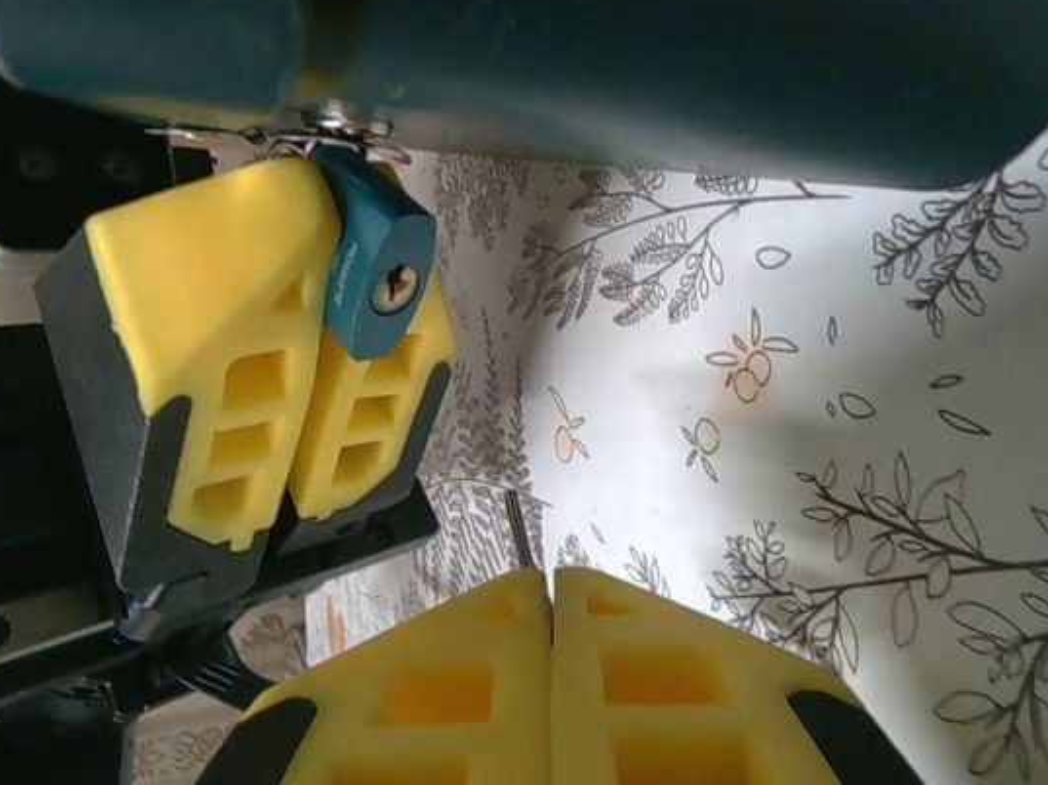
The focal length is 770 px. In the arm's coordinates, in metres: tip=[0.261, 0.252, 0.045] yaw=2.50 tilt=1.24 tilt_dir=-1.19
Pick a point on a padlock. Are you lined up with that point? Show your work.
Padlock: pixel (375, 262)
Spot straight below the gripper: (766, 575)
Offset right in the picture: about -0.019 m
Offset up in the picture: about 0.044 m
Picture right, in the arm's axes = (cos(yaw), sin(yaw)) = (cos(2.50), sin(2.50)) = (-0.801, 0.598)
Picture up, in the arm's axes = (-sin(yaw), cos(yaw)) = (-0.598, -0.801)
Move = offset right * picture right + offset up * picture up = -0.019 * (-0.801, 0.598) + 0.044 * (-0.598, -0.801) = (-0.011, -0.047) m
Target = tip + move = (0.261, 0.252) + (-0.011, -0.047) = (0.250, 0.205) m
Distance to move = sqrt((-0.011)^2 + (-0.047)^2) = 0.048 m
Lined up (within 0.02 m)? 0.048 >= 0.02, so no
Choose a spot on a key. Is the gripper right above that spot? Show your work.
Key: pixel (518, 528)
Spot straight below the gripper: (766, 575)
Offset right in the picture: about -0.091 m
Offset up in the picture: about -0.010 m (measured in the arm's xy plane; from this camera angle, the point appears above the landing spot)
Picture right, in the arm's axes = (cos(yaw), sin(yaw)) = (cos(2.50), sin(2.50)) = (-0.801, 0.598)
Picture up, in the arm's axes = (-sin(yaw), cos(yaw)) = (-0.598, -0.801)
Move = offset right * picture right + offset up * picture up = -0.091 * (-0.801, 0.598) + (-0.010) * (-0.598, -0.801) = (0.079, -0.046) m
Target = tip + move = (0.261, 0.252) + (0.079, -0.046) = (0.340, 0.206) m
Distance to move = sqrt(0.079^2 + (-0.046)^2) = 0.091 m
Lined up (within 0.02 m)? 0.091 >= 0.02, so no
